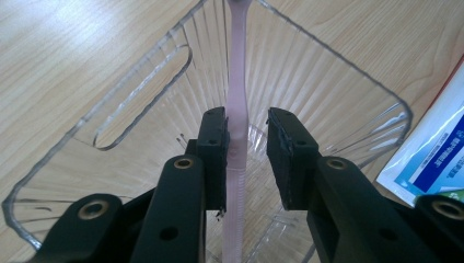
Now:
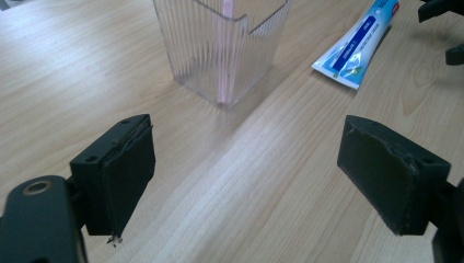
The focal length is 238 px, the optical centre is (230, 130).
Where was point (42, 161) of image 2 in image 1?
out of view
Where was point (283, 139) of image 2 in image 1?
out of view
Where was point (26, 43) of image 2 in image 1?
out of view
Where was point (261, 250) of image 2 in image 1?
out of view
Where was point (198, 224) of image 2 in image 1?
out of view
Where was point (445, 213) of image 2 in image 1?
on the gripper
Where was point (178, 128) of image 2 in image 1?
out of view
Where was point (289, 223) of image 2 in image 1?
out of view
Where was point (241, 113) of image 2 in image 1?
out of view
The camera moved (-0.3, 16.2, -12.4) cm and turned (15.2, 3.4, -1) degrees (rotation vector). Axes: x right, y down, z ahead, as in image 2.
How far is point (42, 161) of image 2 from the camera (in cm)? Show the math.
Same point in image 1: out of view, so can't triangulate
Depth: about 20.9 cm
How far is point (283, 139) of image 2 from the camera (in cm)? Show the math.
Same point in image 1: out of view, so can't triangulate
Depth: about 23.6 cm
